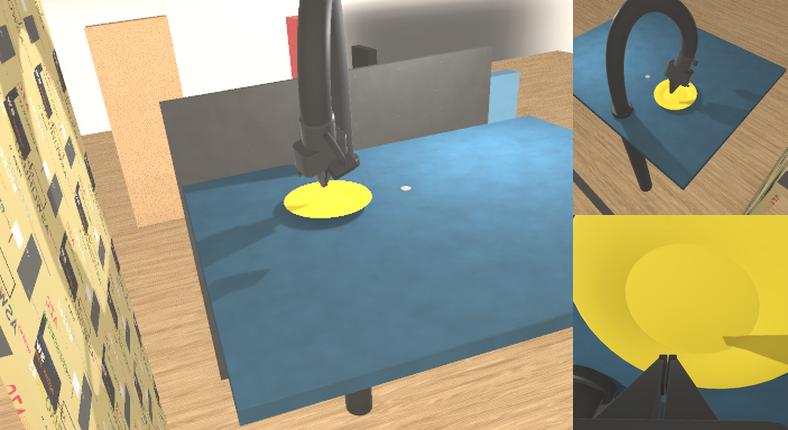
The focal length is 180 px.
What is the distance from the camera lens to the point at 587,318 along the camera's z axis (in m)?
0.17

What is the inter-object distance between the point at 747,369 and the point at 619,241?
0.15 meters

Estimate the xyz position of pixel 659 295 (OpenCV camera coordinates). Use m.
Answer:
(-0.017, -0.022, 0.149)

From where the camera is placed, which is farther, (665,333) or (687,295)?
(665,333)

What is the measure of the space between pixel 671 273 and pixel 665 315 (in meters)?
0.04

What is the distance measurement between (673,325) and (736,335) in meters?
0.06

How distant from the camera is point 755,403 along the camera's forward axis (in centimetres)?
23.6

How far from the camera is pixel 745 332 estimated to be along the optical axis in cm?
15.5

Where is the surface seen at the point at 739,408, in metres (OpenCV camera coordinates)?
(0.082, 0.119, 0.255)

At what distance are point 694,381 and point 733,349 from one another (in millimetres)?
63

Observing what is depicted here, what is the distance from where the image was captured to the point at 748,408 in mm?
250

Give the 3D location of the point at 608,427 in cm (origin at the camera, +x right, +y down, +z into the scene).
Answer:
(-2.4, 3.6, 6.2)

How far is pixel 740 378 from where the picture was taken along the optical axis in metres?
0.18

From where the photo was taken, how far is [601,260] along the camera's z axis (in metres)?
0.13

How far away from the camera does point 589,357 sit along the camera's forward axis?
0.838 feet

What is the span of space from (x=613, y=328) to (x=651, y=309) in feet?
0.15

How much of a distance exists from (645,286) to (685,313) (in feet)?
0.13

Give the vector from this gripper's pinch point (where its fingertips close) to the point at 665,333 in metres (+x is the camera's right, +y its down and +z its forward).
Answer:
(-0.005, -0.020, 0.030)

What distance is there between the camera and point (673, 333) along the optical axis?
177mm

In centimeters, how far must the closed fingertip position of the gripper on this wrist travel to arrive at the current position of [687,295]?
5.3

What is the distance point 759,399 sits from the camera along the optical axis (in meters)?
0.23
